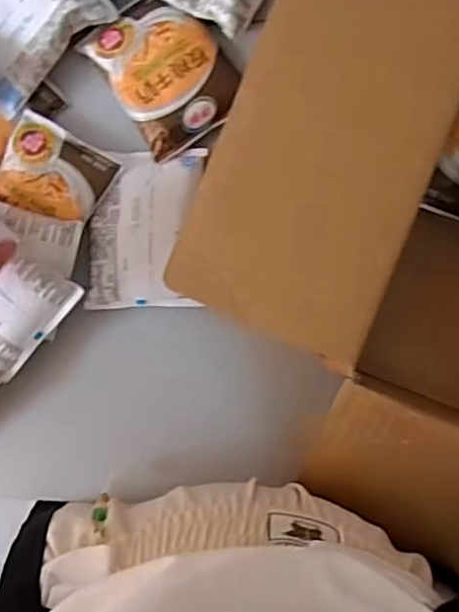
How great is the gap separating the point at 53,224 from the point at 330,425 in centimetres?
25.7

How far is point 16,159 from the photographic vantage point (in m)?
0.513

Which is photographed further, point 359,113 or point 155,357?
point 155,357

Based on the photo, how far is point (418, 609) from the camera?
12.28 inches

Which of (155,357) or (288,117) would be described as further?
(155,357)

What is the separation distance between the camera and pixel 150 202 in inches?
20.08

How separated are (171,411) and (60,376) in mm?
97

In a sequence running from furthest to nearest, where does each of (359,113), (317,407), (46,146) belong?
(46,146) > (317,407) > (359,113)

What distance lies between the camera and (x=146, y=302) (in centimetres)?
52.1

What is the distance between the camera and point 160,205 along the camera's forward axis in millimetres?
511

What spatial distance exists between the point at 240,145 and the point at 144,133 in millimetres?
134

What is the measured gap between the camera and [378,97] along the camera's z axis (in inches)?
15.99

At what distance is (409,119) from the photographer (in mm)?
405

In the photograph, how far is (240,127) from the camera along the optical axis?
41.5 centimetres

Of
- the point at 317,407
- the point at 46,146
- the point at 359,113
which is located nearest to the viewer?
the point at 359,113

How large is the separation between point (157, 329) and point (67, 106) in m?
0.204

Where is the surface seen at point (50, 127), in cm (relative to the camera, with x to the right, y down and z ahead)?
(-14.7, -14.6, 51.9)

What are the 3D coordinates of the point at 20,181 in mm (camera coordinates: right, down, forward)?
(-169, -101, 510)

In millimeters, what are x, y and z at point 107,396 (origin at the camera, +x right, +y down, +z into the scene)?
(-101, 74, 528)

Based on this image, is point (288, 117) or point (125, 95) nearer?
point (288, 117)

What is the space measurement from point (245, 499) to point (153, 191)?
0.245m

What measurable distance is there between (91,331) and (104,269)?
5.2 centimetres

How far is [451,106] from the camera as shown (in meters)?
0.409
